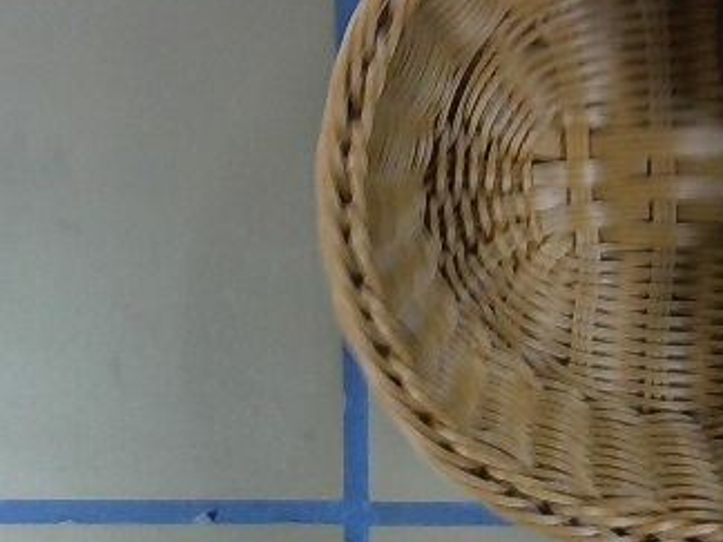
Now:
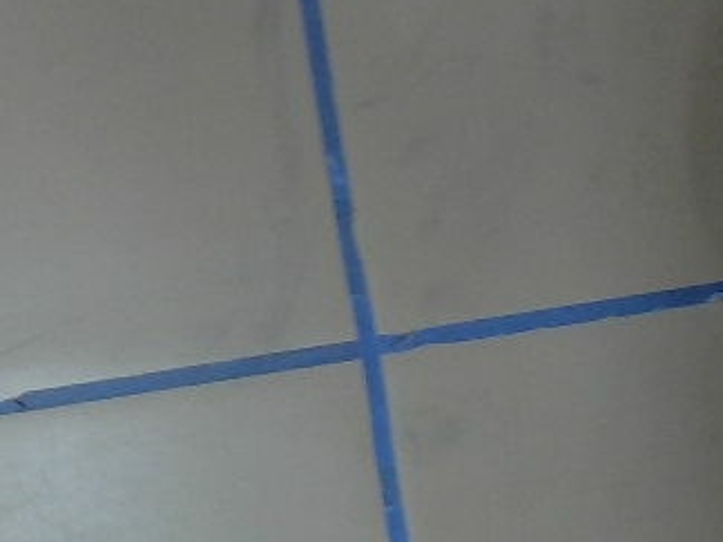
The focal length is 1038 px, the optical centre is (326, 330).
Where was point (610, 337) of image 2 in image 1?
out of view
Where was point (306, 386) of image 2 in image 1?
out of view
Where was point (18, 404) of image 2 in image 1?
out of view
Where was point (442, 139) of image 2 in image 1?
out of view
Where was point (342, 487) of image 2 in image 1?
out of view
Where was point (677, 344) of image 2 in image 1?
out of view
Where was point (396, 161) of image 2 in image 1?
out of view
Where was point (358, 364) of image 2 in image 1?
out of view
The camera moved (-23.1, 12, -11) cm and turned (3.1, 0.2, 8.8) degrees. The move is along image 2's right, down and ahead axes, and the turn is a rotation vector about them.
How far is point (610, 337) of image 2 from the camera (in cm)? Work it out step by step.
Same point in image 1: out of view, so can't triangulate
Estimated depth ≈ 52.0 cm
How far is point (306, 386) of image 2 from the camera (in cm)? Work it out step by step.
Same point in image 1: out of view, so can't triangulate
Estimated depth ≈ 52.2 cm
